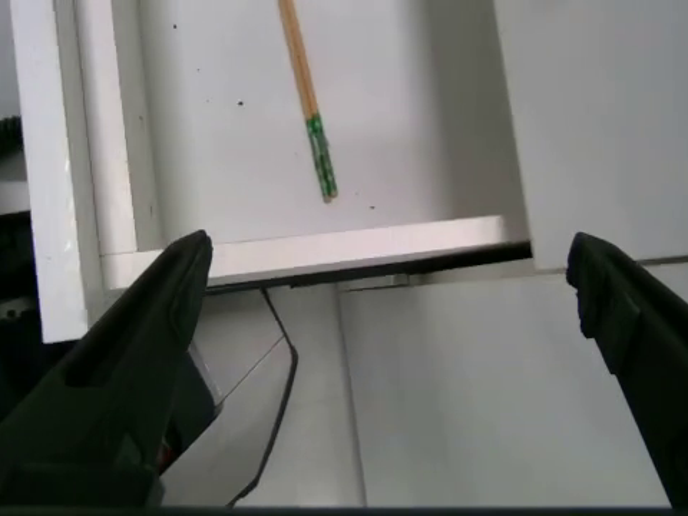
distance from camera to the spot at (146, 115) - 36 centimetres
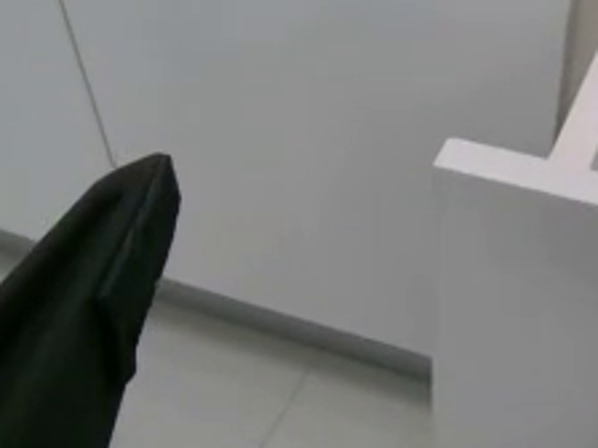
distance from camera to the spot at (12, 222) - 87 centimetres
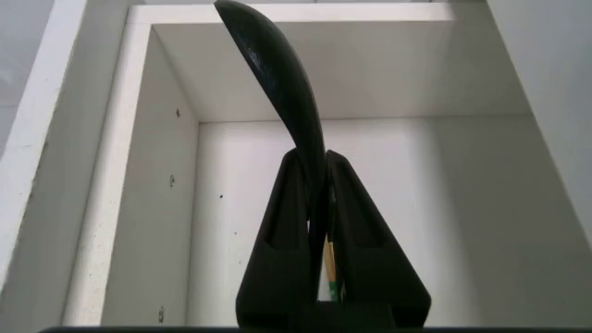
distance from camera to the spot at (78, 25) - 15 centimetres
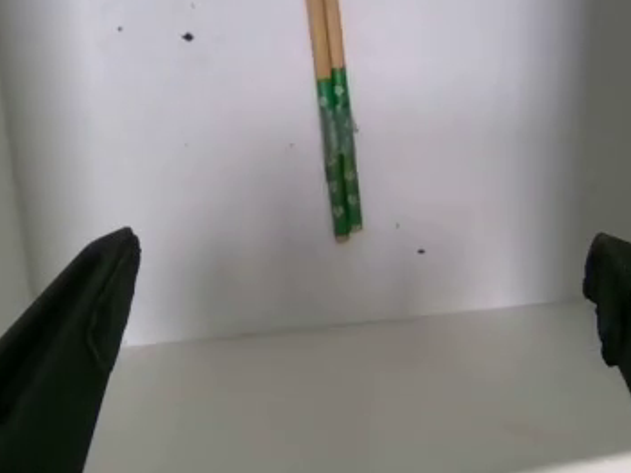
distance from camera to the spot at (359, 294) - 27 centimetres
